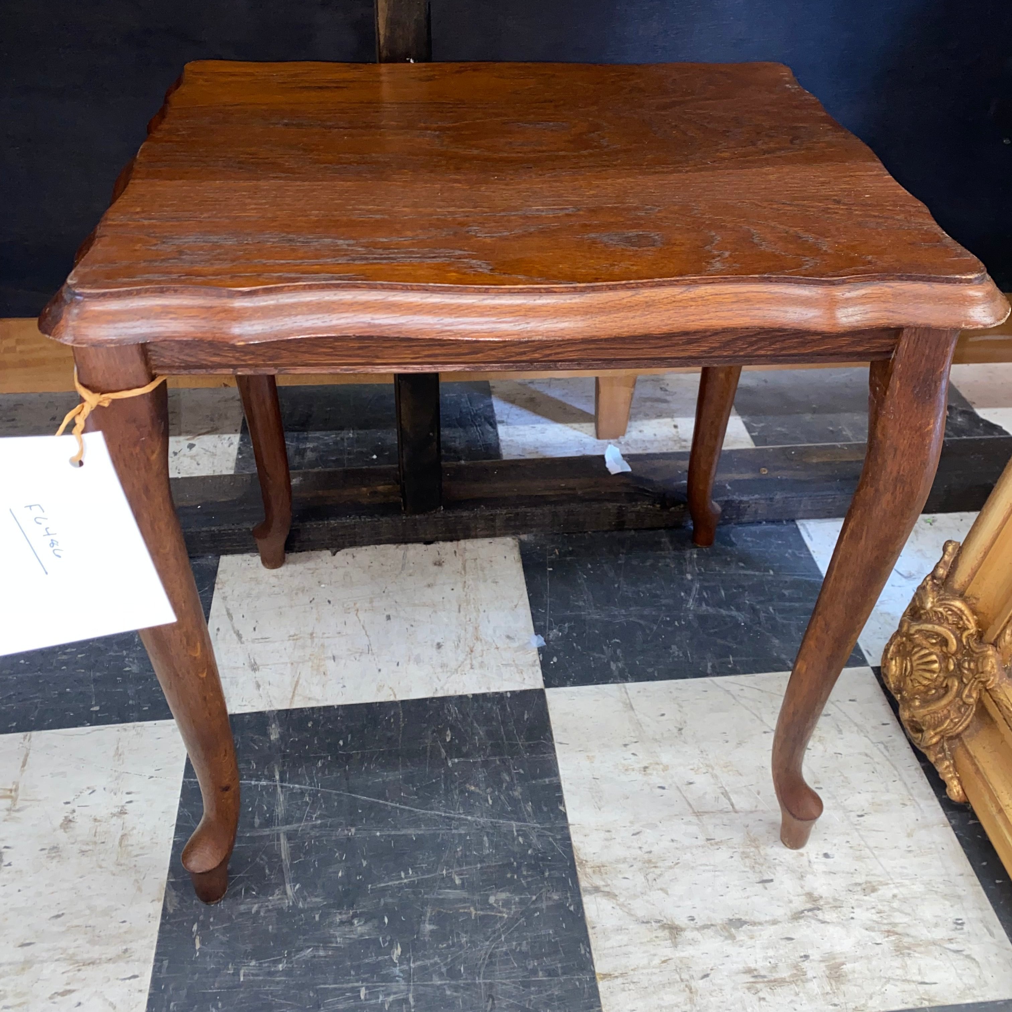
Hey, how wide's the wooden end table at (508,288)? Give it in centimetres. Leave out the unit.
55.7

Please report the distance between the lens and the white floor tile at (373,623). Give it in centimetres. Leave out the unit.
132.0

Measure the white floor tile at (373,623) for me, longest side. Give it in centimetres. Leave out the unit.
29.3

How far is the black floor tile at (669,602) to the white floor tile at (373,623)? Give it in centimetres. Leave out the unit.
28.0

Find the distance between the tan string tie at (91,406) and the wooden end table at (508,288). Give it in centimetres. Leave out the unit.
25.5

Say which is nearer to the lens: the black floor tile at (669,602) or the tan string tie at (91,406).
tan string tie

So how long's the black floor tile at (669,602)? Give it in centimetres. Leave out the unit.
27.1

